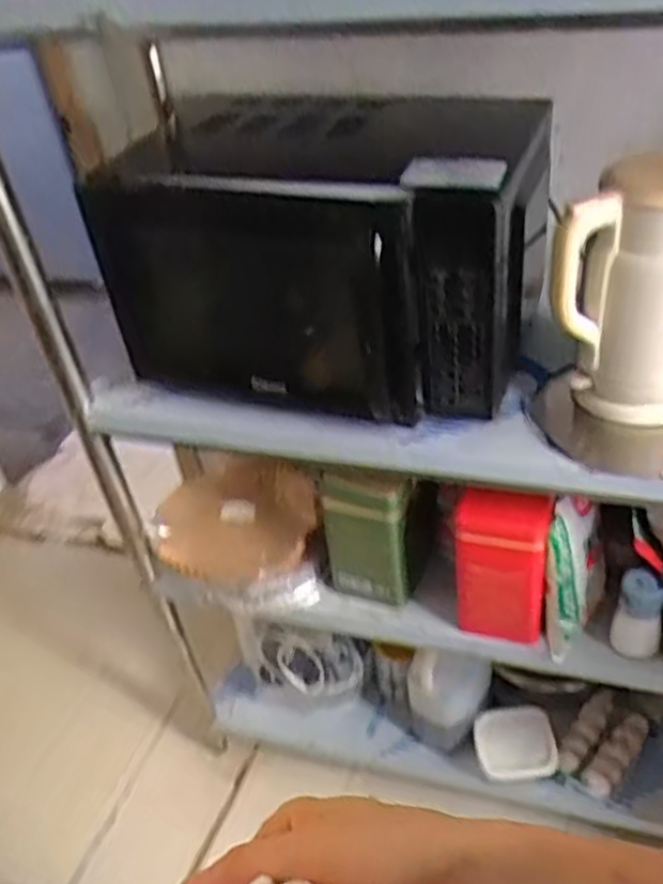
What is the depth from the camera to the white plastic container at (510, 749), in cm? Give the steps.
Edges: (474, 744), (556, 744)
True size across the view ≈ 13.7 cm
Size in the image = 556 - 474 = 82 px
Focal length ≈ 810 px
Depth = focal length * true size / size in the image = 810 * 13.7 / 82 = 135.3 cm
